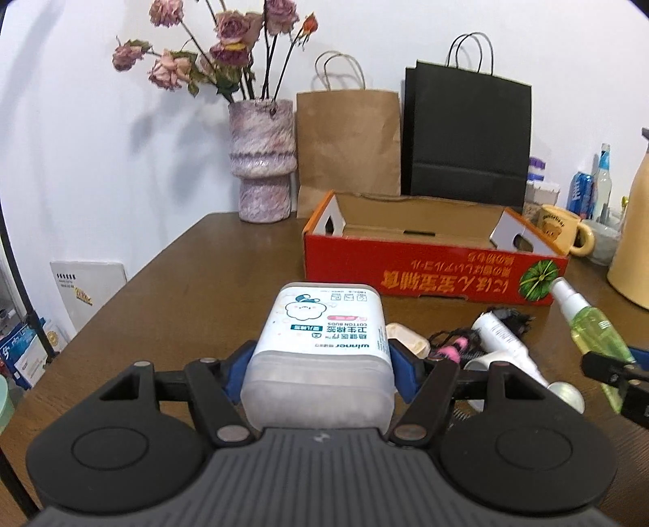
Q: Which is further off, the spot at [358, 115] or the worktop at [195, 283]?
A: The spot at [358, 115].
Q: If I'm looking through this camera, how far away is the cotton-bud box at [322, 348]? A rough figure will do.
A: About 118 mm.
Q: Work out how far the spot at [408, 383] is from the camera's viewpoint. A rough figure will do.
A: About 108 mm.
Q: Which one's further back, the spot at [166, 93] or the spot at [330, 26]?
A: The spot at [166, 93].
